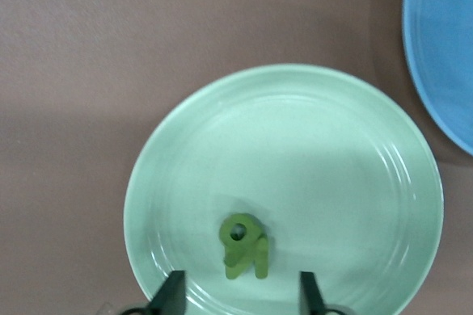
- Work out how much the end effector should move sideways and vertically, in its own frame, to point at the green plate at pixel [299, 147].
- Right by 3.5 cm and up by 7.9 cm.
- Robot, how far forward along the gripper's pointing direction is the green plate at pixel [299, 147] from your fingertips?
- Around 4.6 cm.
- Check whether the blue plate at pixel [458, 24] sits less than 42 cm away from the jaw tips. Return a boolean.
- True
